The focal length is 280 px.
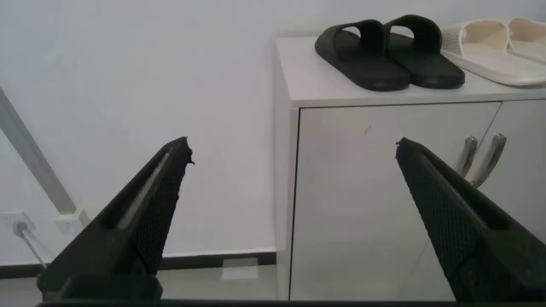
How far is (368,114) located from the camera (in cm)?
30.8

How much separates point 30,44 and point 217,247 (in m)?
0.656

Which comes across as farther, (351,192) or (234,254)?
(234,254)

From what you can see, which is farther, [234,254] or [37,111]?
[234,254]

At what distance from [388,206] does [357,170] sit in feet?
0.320

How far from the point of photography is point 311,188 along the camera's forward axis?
366 millimetres

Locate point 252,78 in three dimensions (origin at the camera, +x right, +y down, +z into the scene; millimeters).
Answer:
(-36, -158, 554)

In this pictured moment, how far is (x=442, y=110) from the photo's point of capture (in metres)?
0.314

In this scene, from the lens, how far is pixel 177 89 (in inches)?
22.01

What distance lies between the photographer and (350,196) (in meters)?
0.384

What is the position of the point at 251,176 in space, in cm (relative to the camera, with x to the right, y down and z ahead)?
(-4.7, 5.0, 69.4)

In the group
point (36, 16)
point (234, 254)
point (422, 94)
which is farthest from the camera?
point (234, 254)

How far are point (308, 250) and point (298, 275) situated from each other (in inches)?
3.24

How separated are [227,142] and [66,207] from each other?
45.9cm

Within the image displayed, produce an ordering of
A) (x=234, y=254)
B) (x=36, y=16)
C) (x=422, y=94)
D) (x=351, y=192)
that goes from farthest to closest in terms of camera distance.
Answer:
(x=234, y=254) > (x=36, y=16) > (x=351, y=192) > (x=422, y=94)

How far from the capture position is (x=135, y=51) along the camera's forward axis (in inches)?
20.18

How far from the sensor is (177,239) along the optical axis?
815 mm

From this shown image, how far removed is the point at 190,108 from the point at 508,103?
20.49 inches

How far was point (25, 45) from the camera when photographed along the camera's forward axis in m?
0.495

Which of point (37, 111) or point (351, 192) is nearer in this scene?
point (351, 192)

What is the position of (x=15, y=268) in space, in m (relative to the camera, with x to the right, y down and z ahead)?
(-0.776, 0.340, 0.843)

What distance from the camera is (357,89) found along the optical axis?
311mm

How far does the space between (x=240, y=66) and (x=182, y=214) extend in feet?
1.433
